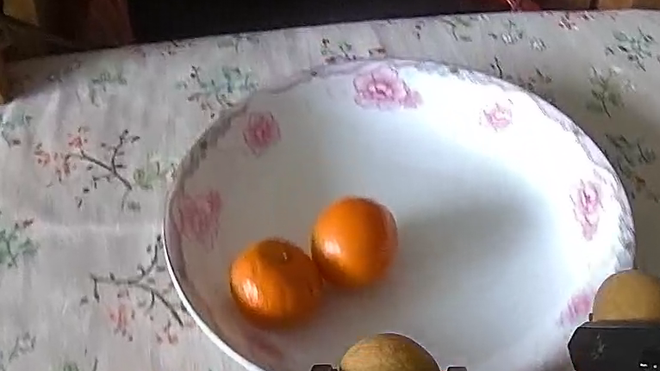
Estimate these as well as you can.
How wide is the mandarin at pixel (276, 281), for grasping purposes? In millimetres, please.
31 millimetres
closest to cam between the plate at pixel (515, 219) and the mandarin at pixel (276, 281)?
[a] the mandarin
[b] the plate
a
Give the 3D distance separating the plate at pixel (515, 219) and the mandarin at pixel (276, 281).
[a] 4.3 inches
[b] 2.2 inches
a
